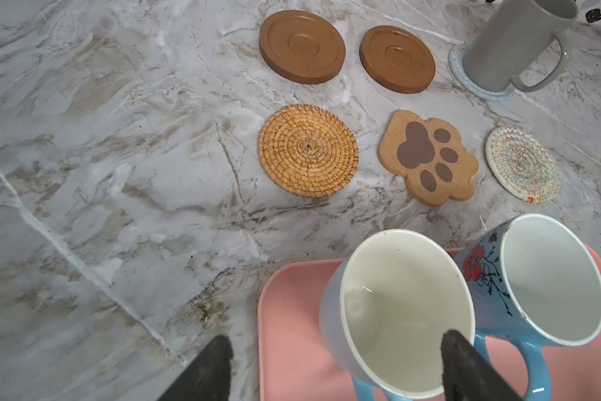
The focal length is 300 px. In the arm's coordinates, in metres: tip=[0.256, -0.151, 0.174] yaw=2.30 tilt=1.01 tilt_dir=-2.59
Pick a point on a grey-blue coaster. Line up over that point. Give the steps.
Grey-blue coaster: pixel (480, 90)
Going straight down, the gripper lands at: (277, 355)
Offset right in the image ≈ 0.258 m
Offset up in the image ≈ 0.308 m
Image right, in the arm's axes = (cos(yaw), sin(yaw)) = (cos(2.30), sin(2.30)) = (-0.666, 0.746)
Image up, in the arm's axes = (-sin(yaw), cos(yaw)) = (-0.746, -0.666)
Move = offset right × image right + offset up × image up = 0.258 × (-0.666, 0.746) + 0.308 × (-0.746, -0.666) = (-0.402, -0.013) m
Target = tip + move = (0.256, -0.151) + (-0.402, -0.013) = (-0.146, -0.164) m
Length of the move = √((-0.402)² + (-0.013)²) = 0.402 m
Lined up before the move (within 0.02 m)? 0.402 ≥ 0.02, so no
